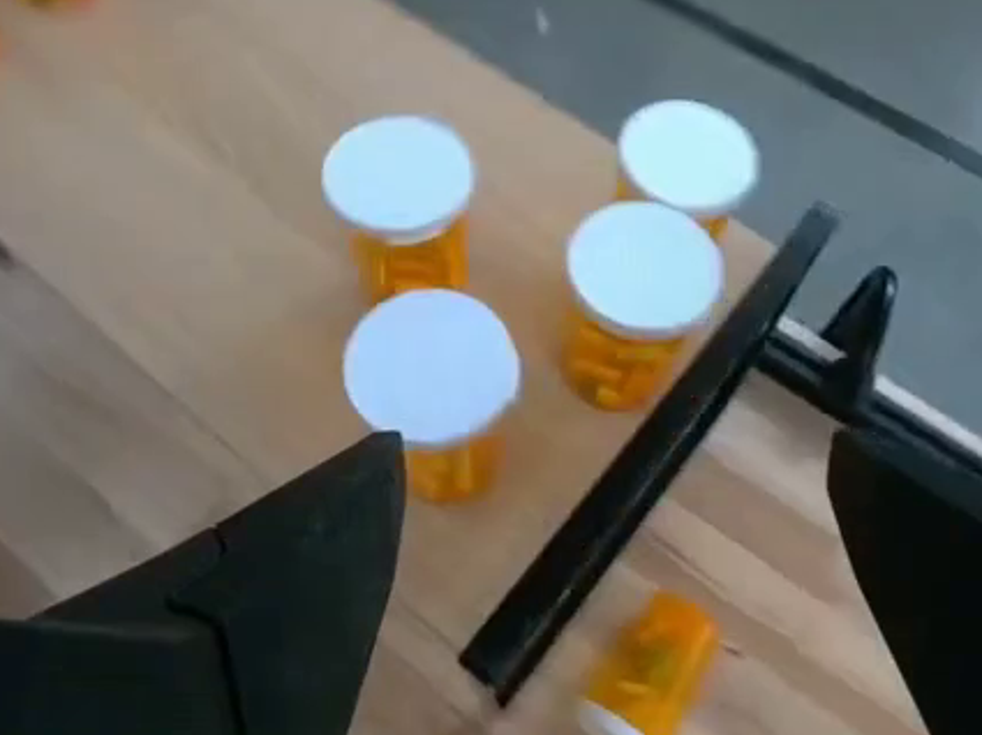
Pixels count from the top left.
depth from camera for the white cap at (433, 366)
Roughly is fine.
195 millimeters.
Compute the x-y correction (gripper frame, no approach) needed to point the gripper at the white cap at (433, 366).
Left by 43 millimeters / down by 22 millimeters.
